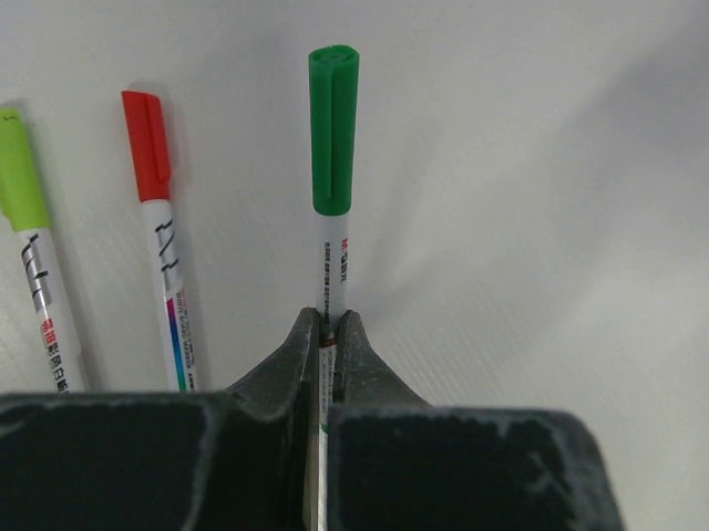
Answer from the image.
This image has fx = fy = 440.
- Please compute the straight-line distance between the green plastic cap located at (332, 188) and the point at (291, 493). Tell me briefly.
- Close to 7.6 cm.
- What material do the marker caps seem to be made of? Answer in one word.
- Plastic
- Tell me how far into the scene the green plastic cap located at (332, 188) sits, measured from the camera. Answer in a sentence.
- It's about 11.6 cm away.
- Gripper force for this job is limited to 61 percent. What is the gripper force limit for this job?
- The gripper force is limited to 61 percent.
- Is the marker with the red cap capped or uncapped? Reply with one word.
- Capped
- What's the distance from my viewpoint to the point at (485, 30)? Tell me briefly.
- Maybe 19.9 cm.
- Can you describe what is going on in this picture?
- A dark two-fingered gripper is holding a white marker with a green cap over a pale, plain surface. To the left, two more white markers lie on the surface, one with a red cap and one with a lime green cap.
